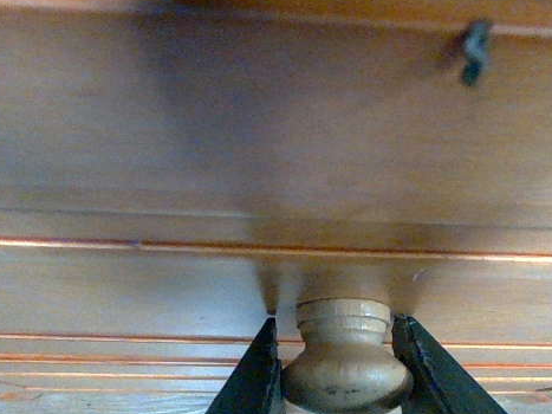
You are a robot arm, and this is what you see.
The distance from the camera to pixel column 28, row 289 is three inches.
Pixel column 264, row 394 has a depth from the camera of three inches.
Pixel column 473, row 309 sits four inches from the camera.
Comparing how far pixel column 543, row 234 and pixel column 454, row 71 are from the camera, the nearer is pixel column 454, row 71.
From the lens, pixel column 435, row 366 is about three inches away.
